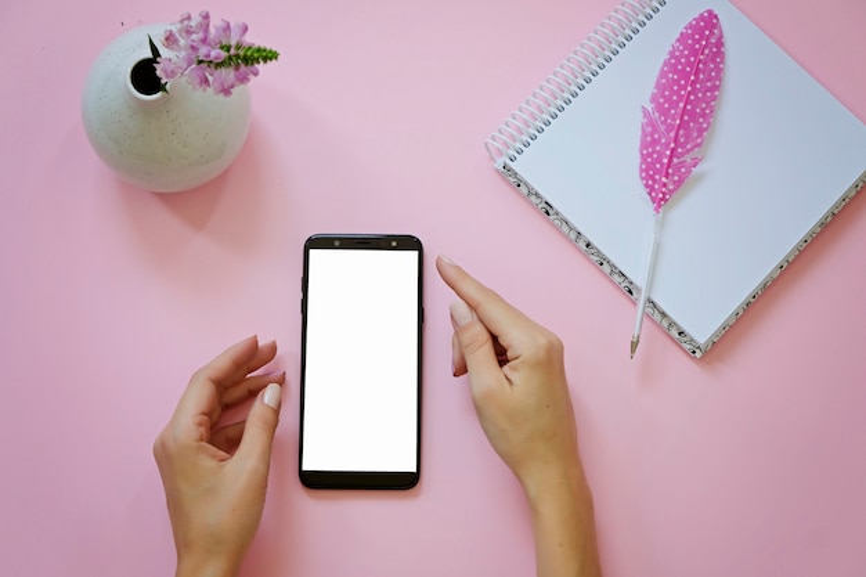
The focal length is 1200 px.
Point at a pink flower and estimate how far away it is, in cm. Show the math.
Location: (210, 54)
Endpoints: (163, 44), (275, 58)
Size in the image = √((275 − 163)² + (58 − 44)²) = 113 px
Physical size ≈ 5.8 cm
Depth = focal length × physical size / size in the image = 1200 × 5.8 / 113 = 61.6 cm
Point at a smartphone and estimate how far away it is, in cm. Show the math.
Location: (360, 363)
Endpoints: (357, 487), (363, 235)
Size in the image = √((363 − 357)² + (487 − 235)²) = 252 px
Physical size ≈ 15.5 cm
Depth = focal length × physical size / size in the image = 1200 × 15.5 / 252 = 73.8 cm
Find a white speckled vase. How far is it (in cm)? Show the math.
Location: (159, 121)
Endpoints: (89, 75), (228, 165)
Size in the image = √((228 − 89)² + (165 − 75)²) = 166 px
Physical size ≈ 9.4 cm
Depth = focal length × physical size / size in the image = 1200 × 9.4 / 166 = 68.0 cm
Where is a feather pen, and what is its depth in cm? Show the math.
Location: (678, 123)
Endpoints: (631, 356), (708, 10)
Size in the image = √((708 − 631)² + (356 − 10)²) = 354 px
Physical size ≈ 22.1 cm
Depth = focal length × physical size / size in the image = 1200 × 22.1 / 354 = 74.9 cm
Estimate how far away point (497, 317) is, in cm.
70.0
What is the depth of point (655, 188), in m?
0.74
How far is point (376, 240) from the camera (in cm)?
74.3
